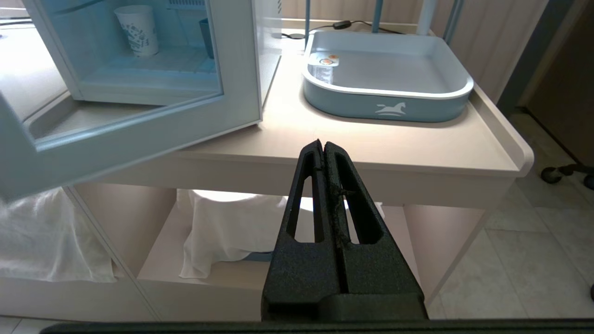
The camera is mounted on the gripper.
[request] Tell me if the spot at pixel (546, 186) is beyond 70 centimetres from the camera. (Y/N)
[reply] Y
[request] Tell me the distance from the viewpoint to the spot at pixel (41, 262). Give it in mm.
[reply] 864
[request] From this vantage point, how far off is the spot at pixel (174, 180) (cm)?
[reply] 55.0
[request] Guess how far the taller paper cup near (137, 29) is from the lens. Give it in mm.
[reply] 614
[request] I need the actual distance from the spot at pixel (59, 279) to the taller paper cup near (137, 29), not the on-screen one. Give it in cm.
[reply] 73.9
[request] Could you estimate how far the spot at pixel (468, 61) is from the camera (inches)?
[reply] 40.7
